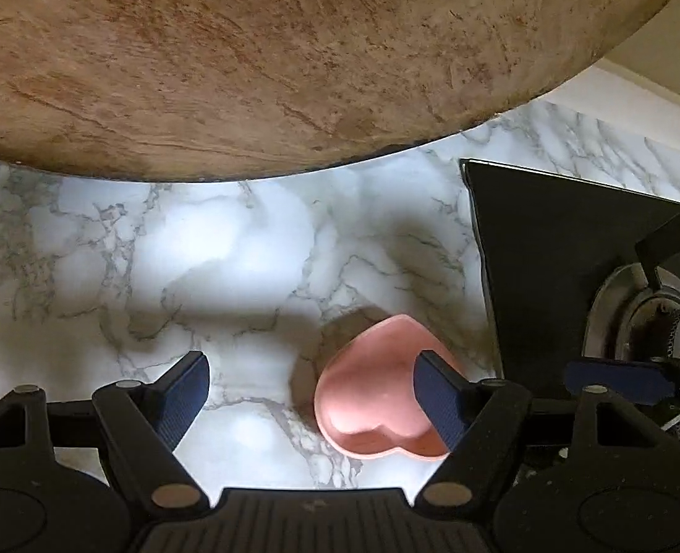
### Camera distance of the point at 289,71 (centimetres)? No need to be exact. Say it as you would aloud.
Seventeen centimetres.

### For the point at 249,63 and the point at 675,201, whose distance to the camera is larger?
The point at 675,201.

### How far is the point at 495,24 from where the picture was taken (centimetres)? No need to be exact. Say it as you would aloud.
Sixteen centimetres.

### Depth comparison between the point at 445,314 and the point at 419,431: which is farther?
The point at 445,314.

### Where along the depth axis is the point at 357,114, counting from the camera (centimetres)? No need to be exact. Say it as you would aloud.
Twenty-one centimetres.

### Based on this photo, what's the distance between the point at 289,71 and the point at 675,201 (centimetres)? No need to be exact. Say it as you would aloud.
Forty centimetres.

